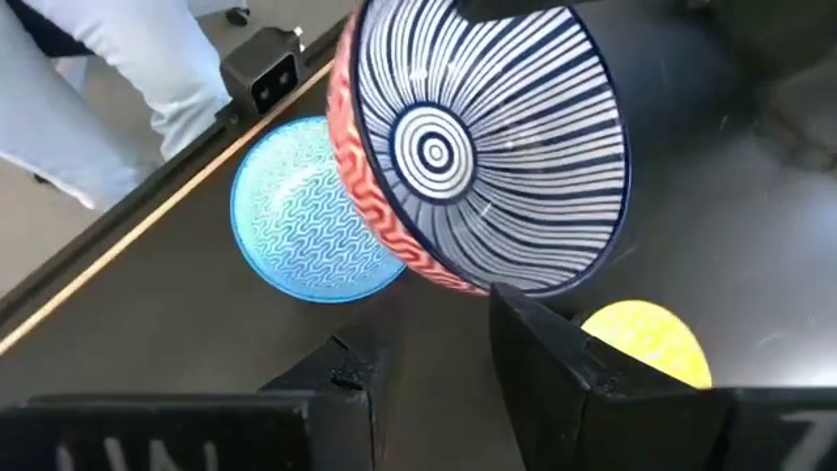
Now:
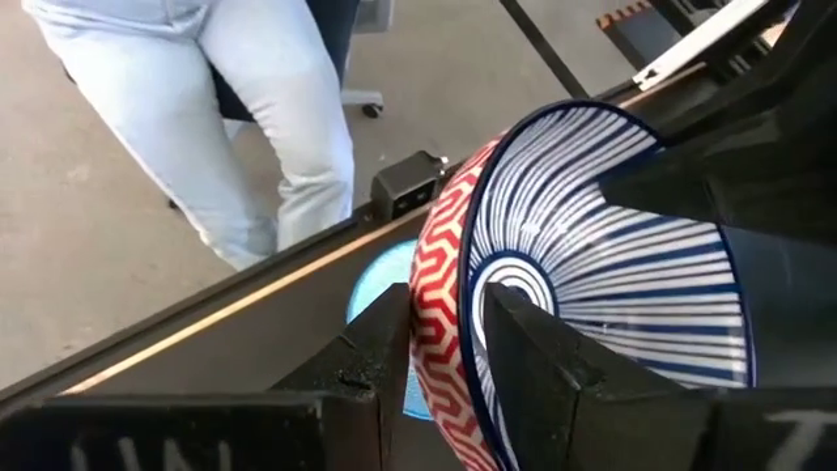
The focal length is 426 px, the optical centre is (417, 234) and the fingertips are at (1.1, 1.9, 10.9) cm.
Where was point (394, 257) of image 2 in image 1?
[269, 150]
